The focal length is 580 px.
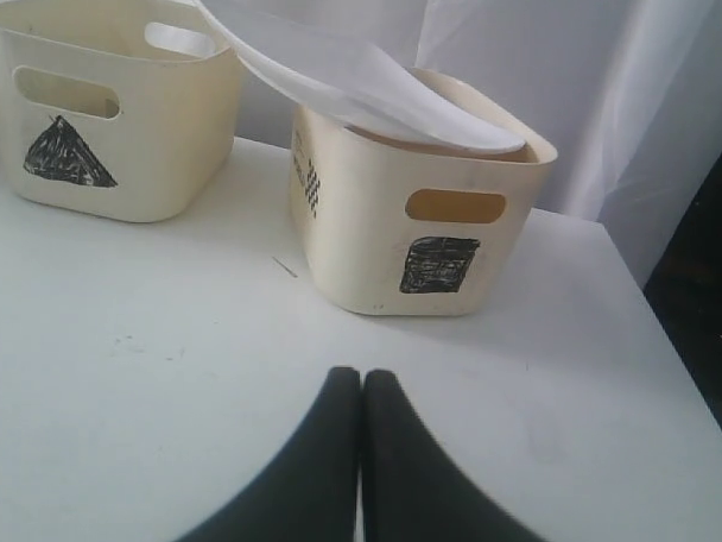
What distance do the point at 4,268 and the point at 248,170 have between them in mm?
287

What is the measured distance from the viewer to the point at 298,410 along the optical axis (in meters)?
0.360

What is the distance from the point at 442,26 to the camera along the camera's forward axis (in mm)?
684

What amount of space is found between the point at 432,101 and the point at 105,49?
1.179ft

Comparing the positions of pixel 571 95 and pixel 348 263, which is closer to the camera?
pixel 348 263

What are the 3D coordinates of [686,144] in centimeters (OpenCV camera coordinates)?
(39.0, -15.1, 70.1)

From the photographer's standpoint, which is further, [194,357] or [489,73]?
[489,73]

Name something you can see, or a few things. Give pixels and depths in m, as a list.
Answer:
- triangle bin [108, 102]: 0.457 m
- large white squarish plate [339, 69]: 0.521 m
- square bin [416, 216]: 0.404 m

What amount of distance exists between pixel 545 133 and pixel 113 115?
0.519 meters

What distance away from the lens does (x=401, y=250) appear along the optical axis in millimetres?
413

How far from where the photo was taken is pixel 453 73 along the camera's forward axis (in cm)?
71.1

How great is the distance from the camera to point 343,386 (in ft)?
0.352

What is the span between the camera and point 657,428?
0.414m

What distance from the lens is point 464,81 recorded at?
714 mm

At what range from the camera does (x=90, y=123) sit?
0.447m

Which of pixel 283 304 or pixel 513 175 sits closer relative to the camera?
pixel 513 175

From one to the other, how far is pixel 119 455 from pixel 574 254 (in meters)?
0.494

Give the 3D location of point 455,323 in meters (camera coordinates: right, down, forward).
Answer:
(0.076, 0.043, 0.474)
